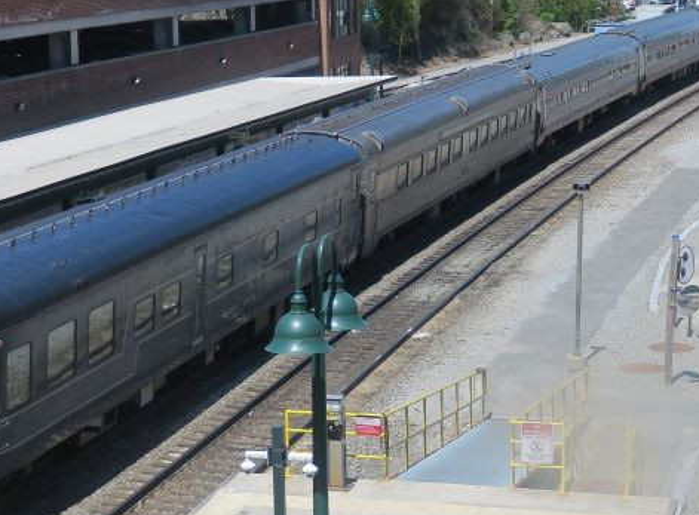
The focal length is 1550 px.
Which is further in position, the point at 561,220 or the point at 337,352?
the point at 561,220

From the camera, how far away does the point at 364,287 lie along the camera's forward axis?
101 ft

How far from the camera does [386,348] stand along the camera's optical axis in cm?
2619

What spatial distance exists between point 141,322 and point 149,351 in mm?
507

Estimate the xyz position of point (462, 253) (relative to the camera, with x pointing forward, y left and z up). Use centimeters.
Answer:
(3403, -245, 9)

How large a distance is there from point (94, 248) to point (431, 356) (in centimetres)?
764

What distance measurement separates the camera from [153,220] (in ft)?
71.6

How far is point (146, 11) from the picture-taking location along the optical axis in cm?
4269

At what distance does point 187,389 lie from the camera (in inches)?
940

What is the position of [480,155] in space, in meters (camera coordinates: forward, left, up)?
(38.36, -3.19, 2.51)

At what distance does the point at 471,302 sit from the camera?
29.5 meters

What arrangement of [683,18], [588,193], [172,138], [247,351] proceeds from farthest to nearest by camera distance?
[683,18], [588,193], [172,138], [247,351]

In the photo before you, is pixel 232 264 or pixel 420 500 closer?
pixel 420 500

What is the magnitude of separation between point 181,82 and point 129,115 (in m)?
6.60

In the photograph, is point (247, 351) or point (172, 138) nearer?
point (247, 351)

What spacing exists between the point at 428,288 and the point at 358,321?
676 inches

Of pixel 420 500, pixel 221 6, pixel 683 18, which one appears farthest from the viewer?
pixel 683 18

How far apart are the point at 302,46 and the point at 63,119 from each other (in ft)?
59.9

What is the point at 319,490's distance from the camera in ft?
45.0

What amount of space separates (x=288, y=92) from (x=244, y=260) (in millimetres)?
19475

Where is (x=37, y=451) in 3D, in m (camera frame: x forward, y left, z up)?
(18.45, 3.74, -2.33)

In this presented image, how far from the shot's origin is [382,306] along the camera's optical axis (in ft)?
95.6

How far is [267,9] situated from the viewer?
54.6 meters
